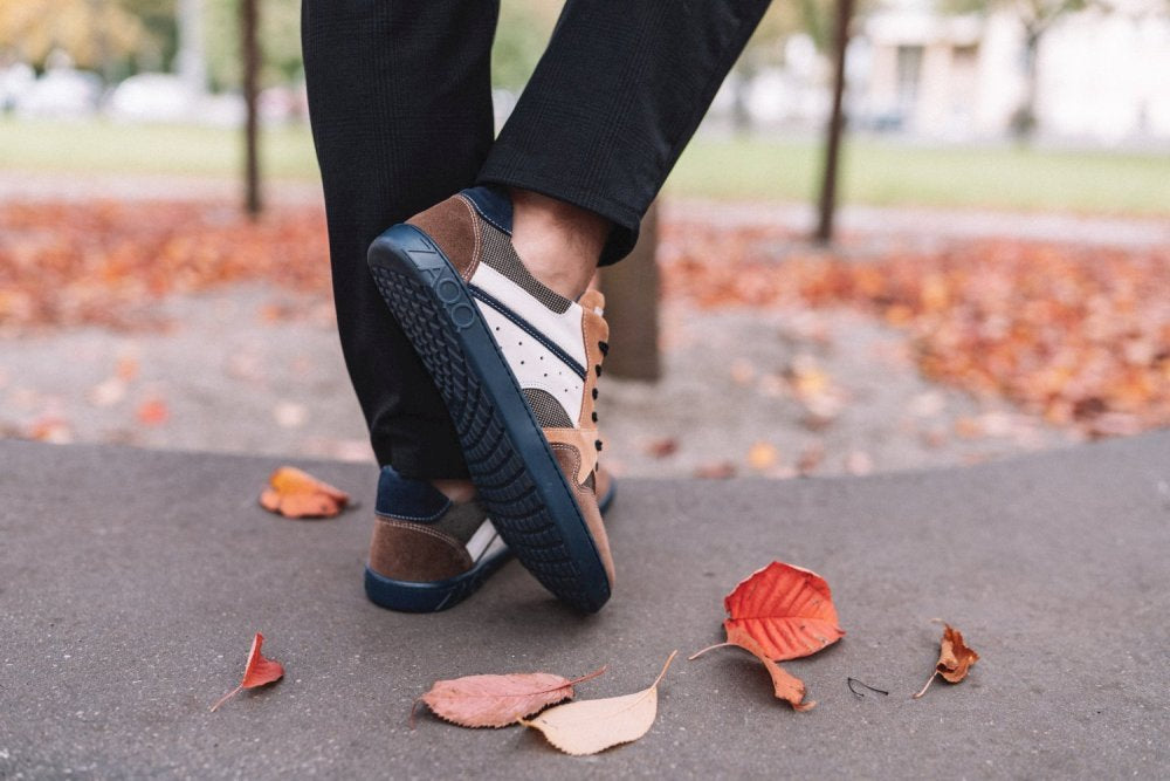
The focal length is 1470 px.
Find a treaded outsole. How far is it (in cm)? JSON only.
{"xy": [488, 418], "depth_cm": 88.6}
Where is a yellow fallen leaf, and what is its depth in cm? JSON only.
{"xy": [600, 720], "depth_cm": 86.8}
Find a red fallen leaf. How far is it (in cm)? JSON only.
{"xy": [497, 698], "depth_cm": 88.0}
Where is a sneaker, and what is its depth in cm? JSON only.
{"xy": [509, 381], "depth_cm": 88.9}
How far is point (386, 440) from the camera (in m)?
0.996
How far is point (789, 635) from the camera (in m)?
0.957
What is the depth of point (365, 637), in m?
0.963
